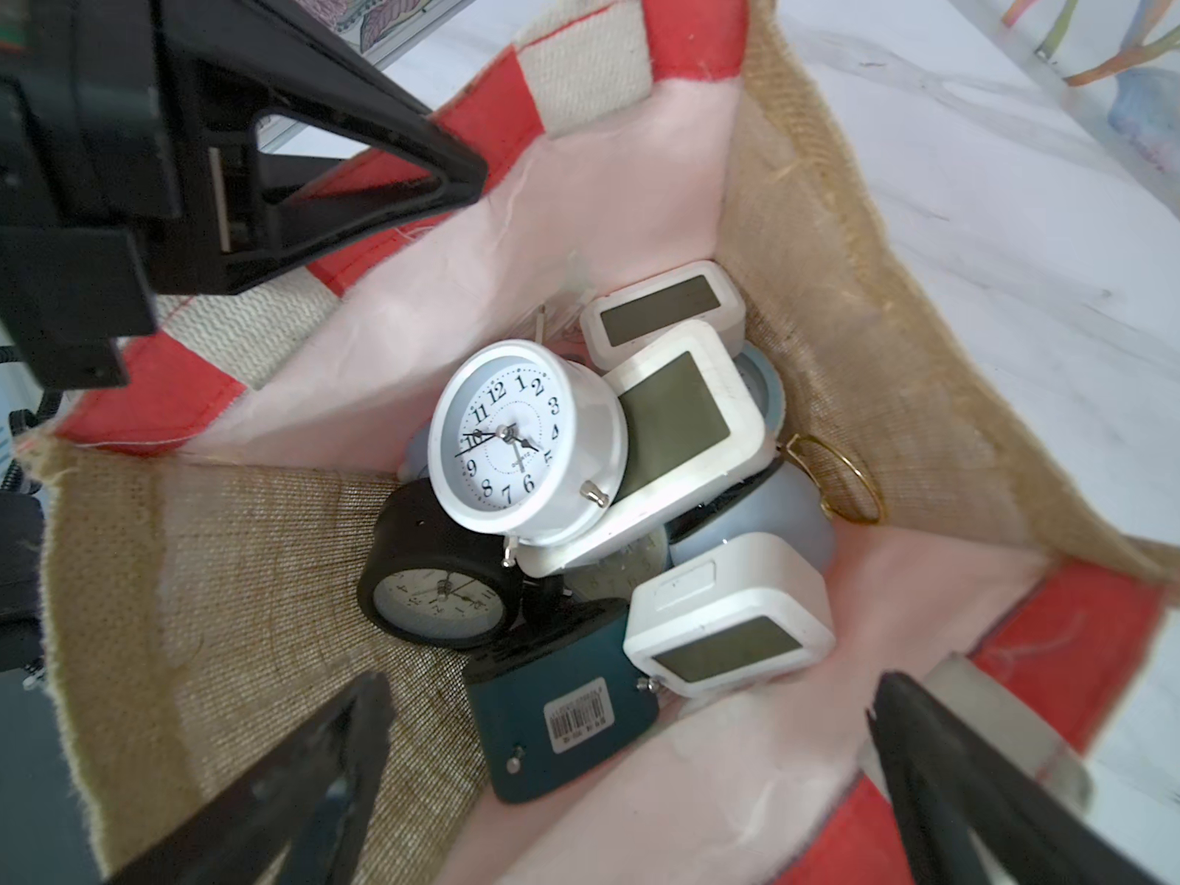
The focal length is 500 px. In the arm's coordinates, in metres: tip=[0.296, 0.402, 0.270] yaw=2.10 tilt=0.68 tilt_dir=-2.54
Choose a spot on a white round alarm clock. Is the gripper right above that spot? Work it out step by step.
White round alarm clock: at (521, 436)
Spot straight below the gripper: (647, 617)
Gap right in the picture ~ -0.051 m
Gap up in the picture ~ 0.067 m
Picture right, in the arm's axes = (cos(yaw), sin(yaw)) = (cos(2.10), sin(2.10)) = (-0.505, 0.863)
Picture up, in the arm's axes = (-sin(yaw), cos(yaw)) = (-0.863, -0.505)
Move = gap right * picture right + gap up * picture up = -0.051 * (-0.505, 0.863) + 0.067 * (-0.863, -0.505) = (-0.032, -0.078) m
Goal = tip + move = (0.296, 0.402) + (-0.032, -0.078) = (0.264, 0.324) m
Distance to move = sqrt((-0.032)**2 + (-0.078)**2) = 0.084 m
Lined up (within 0.02 m)? 0.084 >= 0.02, so no
